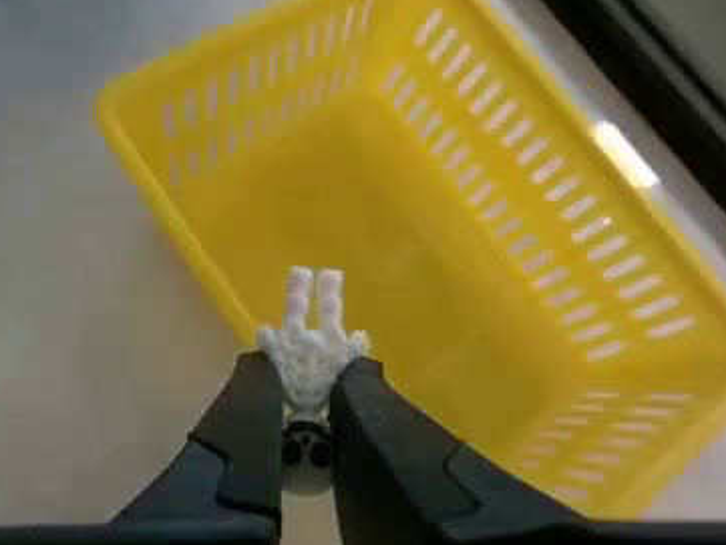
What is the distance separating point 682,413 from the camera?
179 mm

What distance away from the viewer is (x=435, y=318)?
0.720 ft

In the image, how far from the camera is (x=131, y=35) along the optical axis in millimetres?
220

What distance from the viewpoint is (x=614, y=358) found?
0.214 meters

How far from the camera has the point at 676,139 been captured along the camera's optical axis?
0.895 ft

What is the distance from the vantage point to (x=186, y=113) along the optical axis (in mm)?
172

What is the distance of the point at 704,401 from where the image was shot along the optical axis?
0.179 m

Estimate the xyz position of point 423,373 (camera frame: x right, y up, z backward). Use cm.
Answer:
(1.8, -3.2, -21.3)

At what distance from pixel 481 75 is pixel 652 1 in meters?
0.142

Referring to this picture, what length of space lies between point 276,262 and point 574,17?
0.536ft

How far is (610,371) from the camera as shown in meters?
0.214

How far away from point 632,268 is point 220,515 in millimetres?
169

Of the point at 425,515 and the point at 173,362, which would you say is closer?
the point at 425,515

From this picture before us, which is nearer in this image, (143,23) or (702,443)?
(702,443)

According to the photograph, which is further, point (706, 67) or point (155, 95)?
point (706, 67)

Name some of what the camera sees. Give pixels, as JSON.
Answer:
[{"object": "small whitish trinket", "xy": [310, 348]}]

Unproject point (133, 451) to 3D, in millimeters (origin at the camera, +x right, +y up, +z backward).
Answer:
(-66, -52, -180)

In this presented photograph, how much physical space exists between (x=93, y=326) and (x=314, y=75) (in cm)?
10.2
